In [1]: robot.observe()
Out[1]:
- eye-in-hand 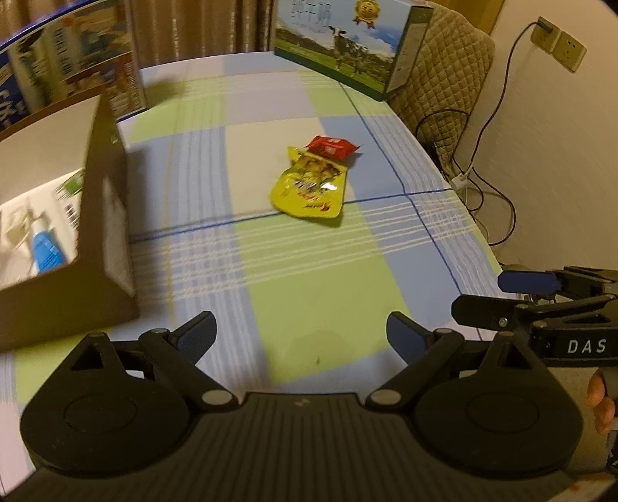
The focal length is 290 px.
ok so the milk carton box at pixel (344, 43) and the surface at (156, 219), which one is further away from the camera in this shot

the milk carton box at pixel (344, 43)

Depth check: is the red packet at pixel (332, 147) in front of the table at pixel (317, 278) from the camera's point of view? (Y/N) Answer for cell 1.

N

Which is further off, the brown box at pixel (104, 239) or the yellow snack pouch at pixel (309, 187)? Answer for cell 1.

the yellow snack pouch

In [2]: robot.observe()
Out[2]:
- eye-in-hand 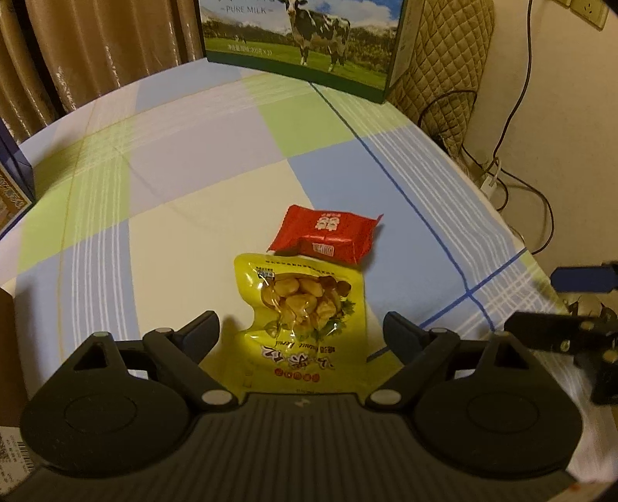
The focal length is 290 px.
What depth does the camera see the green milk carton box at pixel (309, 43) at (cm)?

27.0cm

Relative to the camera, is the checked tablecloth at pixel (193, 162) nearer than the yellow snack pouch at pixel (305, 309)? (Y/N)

N

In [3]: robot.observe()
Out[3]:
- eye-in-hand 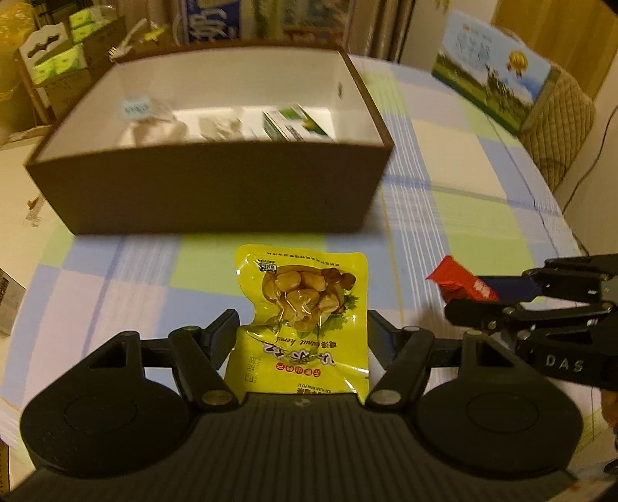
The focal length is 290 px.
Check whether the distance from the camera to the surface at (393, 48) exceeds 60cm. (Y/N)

Y

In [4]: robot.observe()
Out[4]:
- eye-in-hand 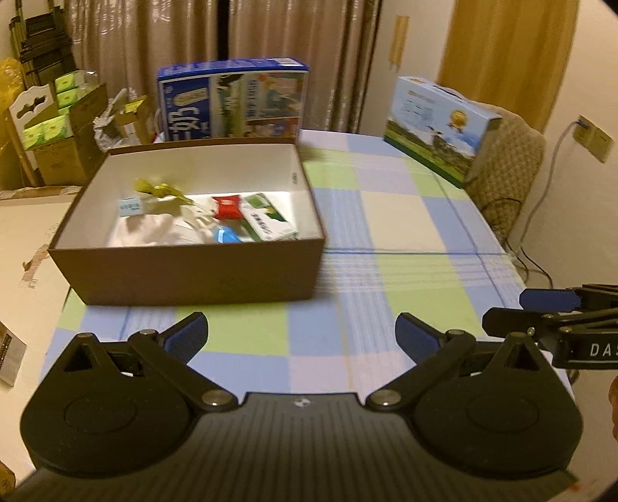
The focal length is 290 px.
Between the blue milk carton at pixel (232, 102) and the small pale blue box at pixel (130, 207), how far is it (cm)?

25.9cm

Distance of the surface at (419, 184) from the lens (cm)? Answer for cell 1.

37.2cm

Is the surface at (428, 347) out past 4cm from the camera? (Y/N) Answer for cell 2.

Y

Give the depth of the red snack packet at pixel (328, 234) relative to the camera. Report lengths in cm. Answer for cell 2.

17.3cm

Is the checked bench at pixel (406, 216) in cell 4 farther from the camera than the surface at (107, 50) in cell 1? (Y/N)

Y

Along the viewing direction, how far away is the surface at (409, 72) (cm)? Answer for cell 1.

48.2cm

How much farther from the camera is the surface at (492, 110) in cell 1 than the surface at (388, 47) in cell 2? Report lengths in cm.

44.0cm

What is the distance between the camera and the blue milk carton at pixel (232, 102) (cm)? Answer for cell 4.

46.6cm

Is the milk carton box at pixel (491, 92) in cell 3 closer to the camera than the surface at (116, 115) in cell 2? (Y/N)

N

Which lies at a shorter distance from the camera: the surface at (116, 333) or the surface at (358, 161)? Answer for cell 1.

the surface at (116, 333)

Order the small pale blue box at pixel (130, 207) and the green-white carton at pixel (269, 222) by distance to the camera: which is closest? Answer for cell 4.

the small pale blue box

